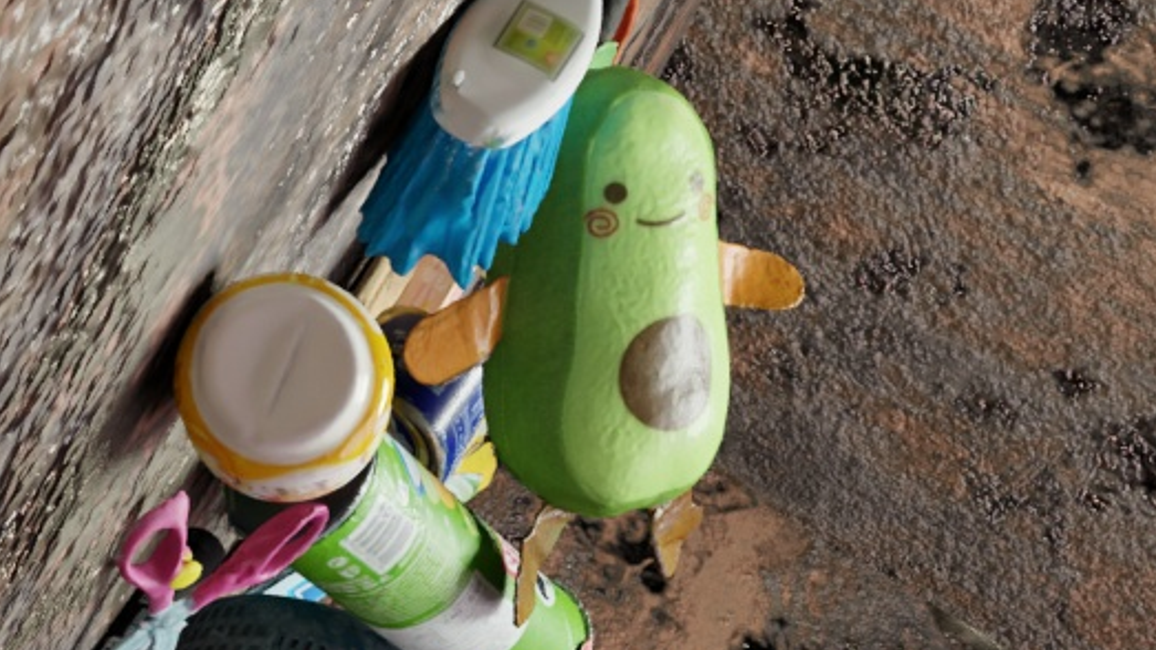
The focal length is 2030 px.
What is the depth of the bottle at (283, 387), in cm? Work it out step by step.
Edge pixels: (283, 272), (283, 502)
True size ≈ 7.0 cm
Apparent size = 502 - 272 = 230 px
Distance = focal length · true size / apparent size = 2030 · 7.0 / 230 = 61.8 cm
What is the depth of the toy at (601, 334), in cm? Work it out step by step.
Edge pixels: (609, 48), (517, 621)
True size ≈ 24.9 cm
Apparent size = √((609 - 517)² + (621 - 48)²) = 580 px
Distance = focal length · true size / apparent size = 2030 · 24.9 / 580 = 87.2 cm
